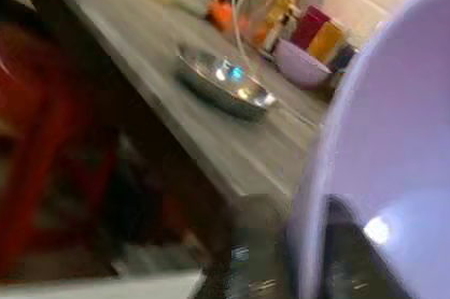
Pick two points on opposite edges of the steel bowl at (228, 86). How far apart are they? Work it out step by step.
Real size: about 13.1 cm
Edge pixels: (178, 57), (268, 109)
Apparent size = sqrt((268 - 178)^2 + (109 - 57)^2) = 104 px
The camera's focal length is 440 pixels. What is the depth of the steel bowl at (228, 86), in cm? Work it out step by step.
Distance = focal length * real size / apparent size = 440 * 13.1 / 104 = 55.4 cm
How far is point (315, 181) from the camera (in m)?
0.07
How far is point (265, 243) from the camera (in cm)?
6.9
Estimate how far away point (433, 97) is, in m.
0.12
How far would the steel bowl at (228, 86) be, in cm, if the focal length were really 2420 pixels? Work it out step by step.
Distance = focal length * real size / apparent size = 2420 * 13.1 / 104 = 304.8 cm
